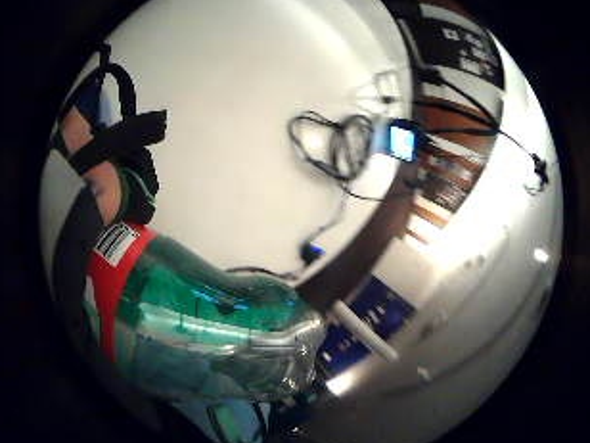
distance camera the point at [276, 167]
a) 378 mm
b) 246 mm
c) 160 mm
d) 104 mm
b
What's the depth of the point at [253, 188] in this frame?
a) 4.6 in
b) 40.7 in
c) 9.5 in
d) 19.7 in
c
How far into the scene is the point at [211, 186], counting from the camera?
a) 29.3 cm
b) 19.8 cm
b
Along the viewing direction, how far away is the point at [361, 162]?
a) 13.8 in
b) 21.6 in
a
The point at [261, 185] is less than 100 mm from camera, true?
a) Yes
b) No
b
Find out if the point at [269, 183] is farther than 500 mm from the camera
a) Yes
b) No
b
